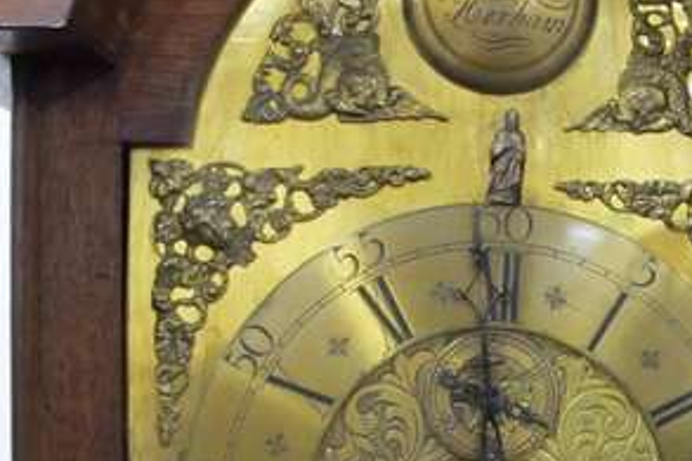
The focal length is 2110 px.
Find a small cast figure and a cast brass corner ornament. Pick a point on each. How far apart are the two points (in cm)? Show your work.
Small cast figure: pixel (506, 164), depth ≈ 94.3 cm
Cast brass corner ornament: pixel (227, 242), depth ≈ 93.8 cm
Gap across the image ≈ 12.9 cm
Depth gap = 94.3 - 93.8 = 0.5 cm
Straight-line distance = sqrt(gap across the image^2 + depth gap^2) = sqrt(12.9^2 + 0.5^2) = 12.9 cm
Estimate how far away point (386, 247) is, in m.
0.945
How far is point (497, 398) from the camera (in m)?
0.949
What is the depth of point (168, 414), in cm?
93.8
